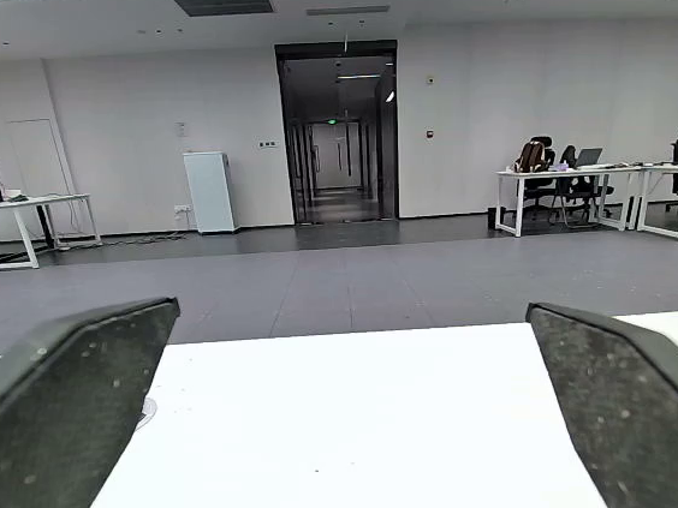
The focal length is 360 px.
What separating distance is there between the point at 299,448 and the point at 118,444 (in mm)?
211

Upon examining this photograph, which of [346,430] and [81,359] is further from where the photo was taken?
[346,430]

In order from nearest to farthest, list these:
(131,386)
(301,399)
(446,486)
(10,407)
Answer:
(10,407)
(131,386)
(446,486)
(301,399)

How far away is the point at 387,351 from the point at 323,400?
0.101m

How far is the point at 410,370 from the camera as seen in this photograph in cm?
34.4

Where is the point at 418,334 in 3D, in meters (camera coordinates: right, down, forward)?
(0.094, 0.095, 0.416)

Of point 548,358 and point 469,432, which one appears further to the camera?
point 469,432

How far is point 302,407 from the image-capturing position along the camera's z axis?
0.996 ft

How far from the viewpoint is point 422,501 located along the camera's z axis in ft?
0.682

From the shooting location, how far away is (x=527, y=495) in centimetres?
20.5

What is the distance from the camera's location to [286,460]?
0.813ft

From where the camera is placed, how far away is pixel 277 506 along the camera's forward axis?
214mm

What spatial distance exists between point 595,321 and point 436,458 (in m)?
0.212

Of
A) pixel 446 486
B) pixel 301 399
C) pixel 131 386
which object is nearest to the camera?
pixel 131 386

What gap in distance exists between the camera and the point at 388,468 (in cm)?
23.3

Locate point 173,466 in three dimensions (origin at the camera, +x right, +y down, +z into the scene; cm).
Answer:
(-11.6, 14.9, 25.1)

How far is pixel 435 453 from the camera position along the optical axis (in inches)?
9.55

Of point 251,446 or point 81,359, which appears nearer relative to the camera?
point 81,359

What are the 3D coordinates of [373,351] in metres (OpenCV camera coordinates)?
(0.037, 0.106, 0.386)

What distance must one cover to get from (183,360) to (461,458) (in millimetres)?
302

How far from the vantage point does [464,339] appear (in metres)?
0.399

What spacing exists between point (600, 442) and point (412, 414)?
0.237 metres

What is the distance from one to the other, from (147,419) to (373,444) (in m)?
0.192
